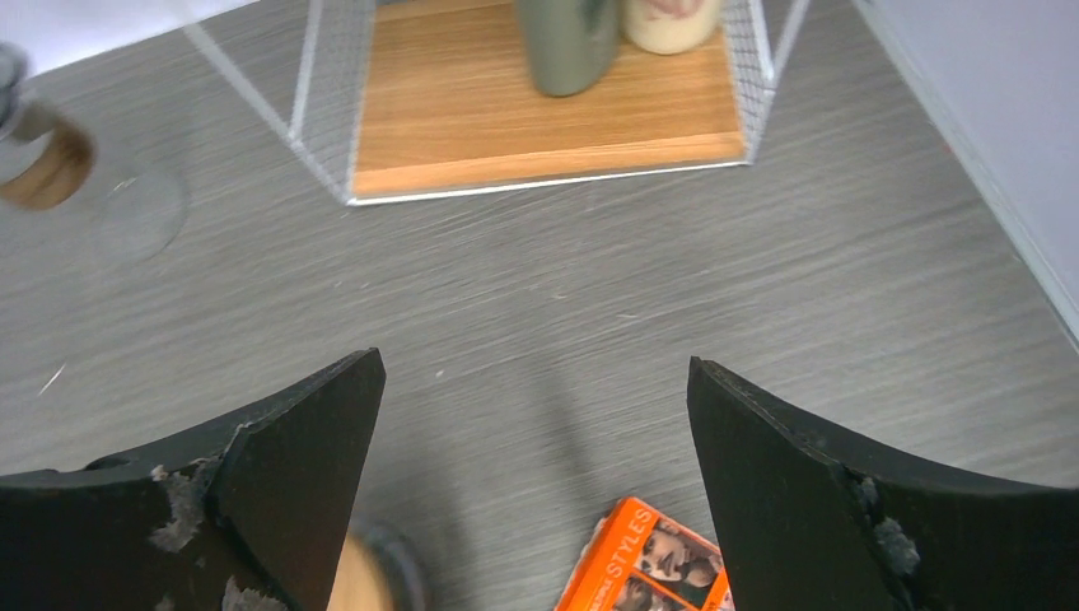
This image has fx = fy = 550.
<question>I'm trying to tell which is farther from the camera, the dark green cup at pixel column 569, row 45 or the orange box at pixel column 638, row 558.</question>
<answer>the dark green cup</answer>
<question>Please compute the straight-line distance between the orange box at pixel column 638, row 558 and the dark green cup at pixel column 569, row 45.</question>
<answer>32.1 cm</answer>
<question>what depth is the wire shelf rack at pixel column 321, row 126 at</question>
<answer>39.3 cm</answer>
